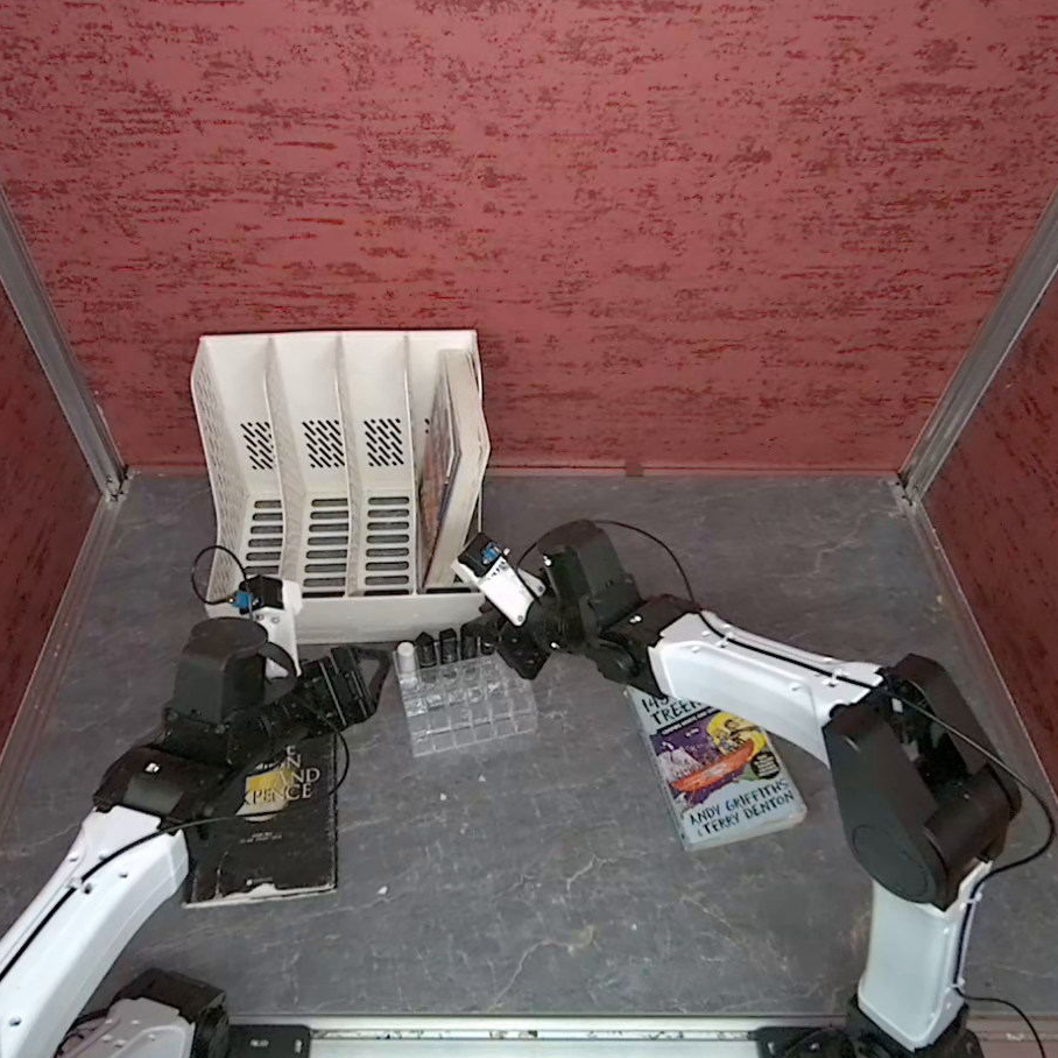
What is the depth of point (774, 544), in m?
1.158
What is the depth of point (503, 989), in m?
0.802
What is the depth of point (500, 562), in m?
0.805
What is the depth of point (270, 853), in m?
0.863
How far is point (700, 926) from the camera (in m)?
0.844
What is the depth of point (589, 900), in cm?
85.5
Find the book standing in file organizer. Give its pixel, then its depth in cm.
(453, 427), 93.8 cm
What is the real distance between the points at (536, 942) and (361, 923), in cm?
17.4
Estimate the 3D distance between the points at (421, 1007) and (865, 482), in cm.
92.5
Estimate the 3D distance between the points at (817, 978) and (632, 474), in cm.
70.2
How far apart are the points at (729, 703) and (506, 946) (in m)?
0.374
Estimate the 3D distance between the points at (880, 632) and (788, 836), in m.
0.324
